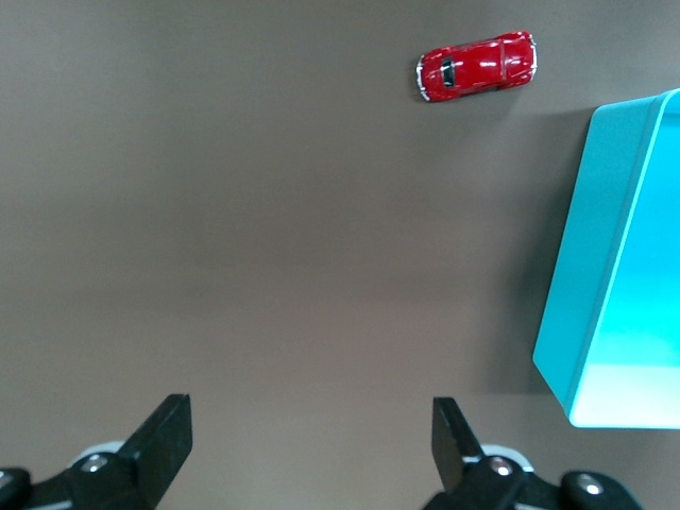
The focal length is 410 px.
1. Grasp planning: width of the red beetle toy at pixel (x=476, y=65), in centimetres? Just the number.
4
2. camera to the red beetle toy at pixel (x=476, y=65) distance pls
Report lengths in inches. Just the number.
14
